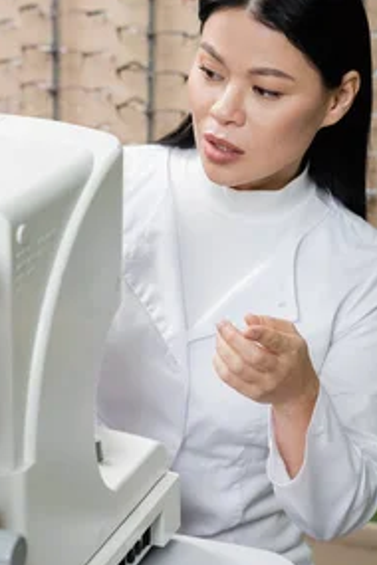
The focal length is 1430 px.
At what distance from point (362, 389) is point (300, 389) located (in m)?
0.24

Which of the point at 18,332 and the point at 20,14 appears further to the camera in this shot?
the point at 20,14

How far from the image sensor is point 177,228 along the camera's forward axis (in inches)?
73.5

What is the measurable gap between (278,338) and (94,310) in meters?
0.22

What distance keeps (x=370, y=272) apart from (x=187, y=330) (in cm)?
25

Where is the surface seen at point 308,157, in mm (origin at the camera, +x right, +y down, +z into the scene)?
(160, -167, 1907)

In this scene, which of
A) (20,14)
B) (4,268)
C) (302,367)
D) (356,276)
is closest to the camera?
(4,268)

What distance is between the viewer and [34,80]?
10.3ft

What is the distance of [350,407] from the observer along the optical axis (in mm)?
1744

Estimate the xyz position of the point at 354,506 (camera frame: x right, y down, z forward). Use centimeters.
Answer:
(19, 26, 166)

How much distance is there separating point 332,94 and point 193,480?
523mm

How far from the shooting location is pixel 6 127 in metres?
1.37

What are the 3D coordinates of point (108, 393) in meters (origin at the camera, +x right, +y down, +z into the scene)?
(-0.10, 0.14, 1.82)

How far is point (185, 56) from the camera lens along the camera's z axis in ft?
10.1

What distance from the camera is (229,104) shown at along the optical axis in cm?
174

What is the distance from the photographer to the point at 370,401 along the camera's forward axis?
5.75 feet

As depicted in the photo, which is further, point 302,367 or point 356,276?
point 356,276

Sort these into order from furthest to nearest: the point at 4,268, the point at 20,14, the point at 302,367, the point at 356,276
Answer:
the point at 20,14, the point at 356,276, the point at 302,367, the point at 4,268

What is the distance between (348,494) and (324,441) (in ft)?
0.29

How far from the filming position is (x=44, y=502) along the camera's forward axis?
4.09 ft

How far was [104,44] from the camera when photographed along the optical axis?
311 cm

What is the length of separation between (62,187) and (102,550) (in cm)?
37
